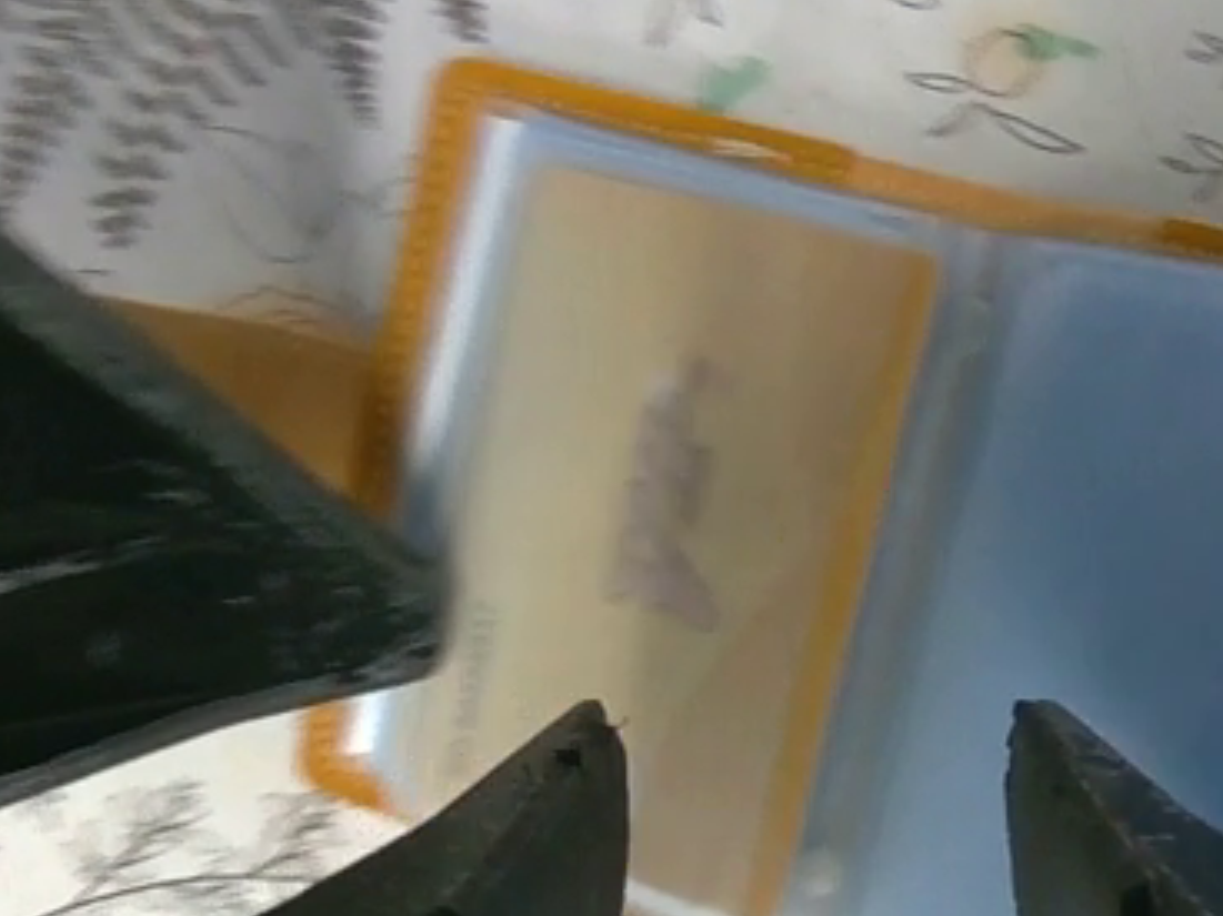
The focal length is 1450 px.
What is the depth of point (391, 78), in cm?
19.6
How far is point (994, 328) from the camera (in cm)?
16.6
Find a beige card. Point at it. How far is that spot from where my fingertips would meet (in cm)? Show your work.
Where the fingertips would meet: at (815, 737), depth ≈ 14.9 cm
Beige card: at (668, 501), depth ≈ 17.8 cm
Forward = object depth - fingertip depth = 17.8 - 14.9 = 2.9 cm
Right of the fingertips ≈ -1.8 cm
Down from the fingertips ≈ -2.6 cm
Distance = sqrt(forward^2 + right^2 + down^2) = sqrt(2.9^2 + (-1.8)^2 + (-2.6)^2) = 4.3 cm
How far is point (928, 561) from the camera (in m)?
0.171
